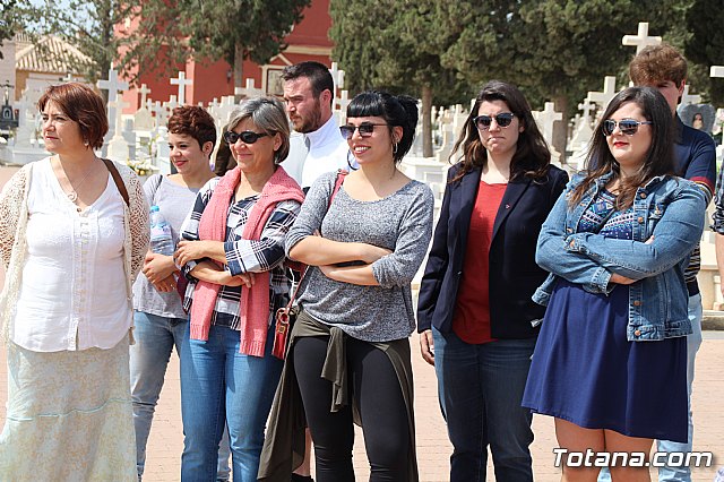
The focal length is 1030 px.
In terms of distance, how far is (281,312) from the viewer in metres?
4.50

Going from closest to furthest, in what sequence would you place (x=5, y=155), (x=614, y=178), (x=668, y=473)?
(x=614, y=178) → (x=668, y=473) → (x=5, y=155)

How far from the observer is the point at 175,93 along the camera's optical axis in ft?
186

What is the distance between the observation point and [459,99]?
53.9 meters

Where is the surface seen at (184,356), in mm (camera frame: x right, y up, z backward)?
(-802, -525, -4668)

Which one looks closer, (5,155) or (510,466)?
(510,466)

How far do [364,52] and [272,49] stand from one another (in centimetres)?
401

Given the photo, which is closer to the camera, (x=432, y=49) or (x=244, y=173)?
(x=244, y=173)

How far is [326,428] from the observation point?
14.2 feet

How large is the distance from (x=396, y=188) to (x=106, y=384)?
5.04 ft

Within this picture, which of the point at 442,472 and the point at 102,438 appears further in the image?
the point at 442,472

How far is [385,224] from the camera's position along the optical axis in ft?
14.1

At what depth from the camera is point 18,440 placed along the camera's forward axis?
14.4 feet

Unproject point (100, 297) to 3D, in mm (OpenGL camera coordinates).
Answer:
(-1119, -239, -4406)

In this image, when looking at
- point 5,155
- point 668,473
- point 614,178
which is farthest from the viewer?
point 5,155

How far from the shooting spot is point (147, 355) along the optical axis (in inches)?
196

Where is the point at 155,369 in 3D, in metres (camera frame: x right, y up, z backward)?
(-1.00, -0.62, -5.00)

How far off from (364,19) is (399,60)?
258cm

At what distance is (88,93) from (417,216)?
1.49 m

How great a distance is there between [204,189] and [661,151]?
2.05m

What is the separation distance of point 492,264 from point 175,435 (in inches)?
109

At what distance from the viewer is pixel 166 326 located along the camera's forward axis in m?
4.98

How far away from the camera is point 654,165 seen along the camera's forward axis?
4027 millimetres
